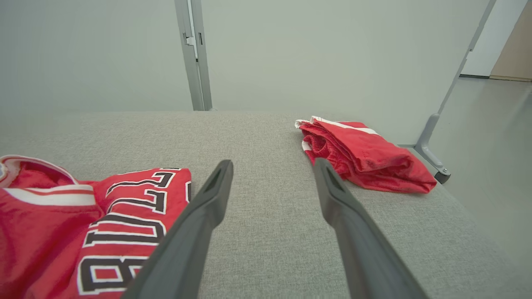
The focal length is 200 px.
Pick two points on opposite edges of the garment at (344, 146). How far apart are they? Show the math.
Actual span ≈ 22.0 cm
Endpoints: (296, 122), (429, 190)
Apparent span = sqrt((429 - 296)^2 + (190 - 122)^2) = 149 px
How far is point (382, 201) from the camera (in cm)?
25.8
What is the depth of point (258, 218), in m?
0.23
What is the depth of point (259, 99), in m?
0.76
